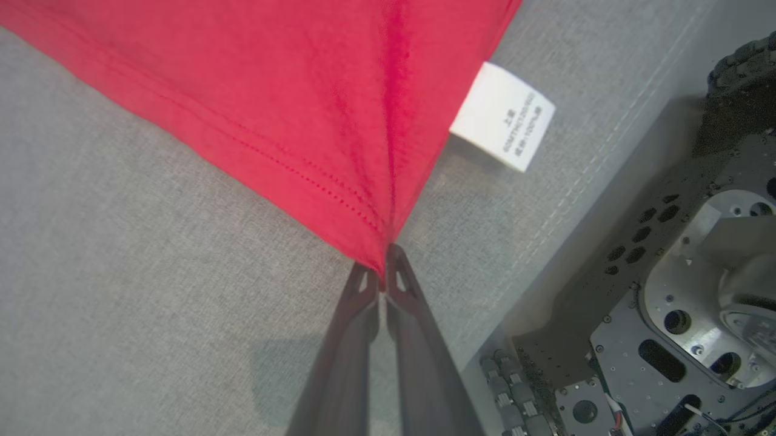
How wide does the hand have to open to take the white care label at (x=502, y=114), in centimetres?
2.9 centimetres
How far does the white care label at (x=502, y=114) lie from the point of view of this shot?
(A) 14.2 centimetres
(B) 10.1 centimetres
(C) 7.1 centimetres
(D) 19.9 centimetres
B
